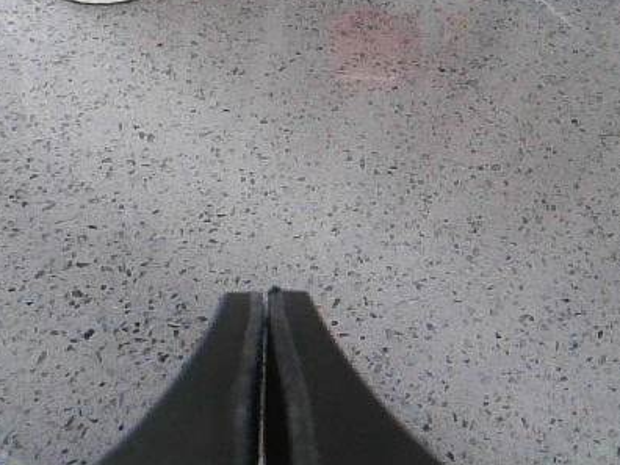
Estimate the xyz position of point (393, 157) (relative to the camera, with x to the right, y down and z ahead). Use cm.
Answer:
(3.3, -2.9, 30.3)

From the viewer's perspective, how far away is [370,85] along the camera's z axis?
321 millimetres

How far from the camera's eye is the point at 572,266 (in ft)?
0.954

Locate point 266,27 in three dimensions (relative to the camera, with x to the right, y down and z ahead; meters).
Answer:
(-0.018, -0.088, 0.326)

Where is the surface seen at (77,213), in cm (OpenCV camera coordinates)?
(-7.9, -0.6, 25.8)

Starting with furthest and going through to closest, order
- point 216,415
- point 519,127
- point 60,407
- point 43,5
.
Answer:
point 519,127
point 43,5
point 60,407
point 216,415

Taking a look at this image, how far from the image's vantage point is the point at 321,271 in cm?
26.7

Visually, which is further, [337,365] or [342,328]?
[342,328]

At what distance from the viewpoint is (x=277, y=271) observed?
263mm

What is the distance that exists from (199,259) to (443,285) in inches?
3.35

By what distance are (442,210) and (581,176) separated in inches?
2.63

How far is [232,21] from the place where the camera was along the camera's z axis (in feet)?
1.061

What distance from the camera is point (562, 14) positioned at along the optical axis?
374mm

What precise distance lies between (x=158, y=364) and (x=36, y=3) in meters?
0.162

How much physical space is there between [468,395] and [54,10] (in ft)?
0.705

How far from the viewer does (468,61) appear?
13.48 inches

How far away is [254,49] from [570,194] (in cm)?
14.0

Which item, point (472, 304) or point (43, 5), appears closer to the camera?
point (472, 304)

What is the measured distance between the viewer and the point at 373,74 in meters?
0.325

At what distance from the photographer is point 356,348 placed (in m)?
0.253

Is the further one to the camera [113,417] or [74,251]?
[74,251]

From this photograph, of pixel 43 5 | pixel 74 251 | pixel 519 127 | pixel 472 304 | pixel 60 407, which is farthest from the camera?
pixel 519 127
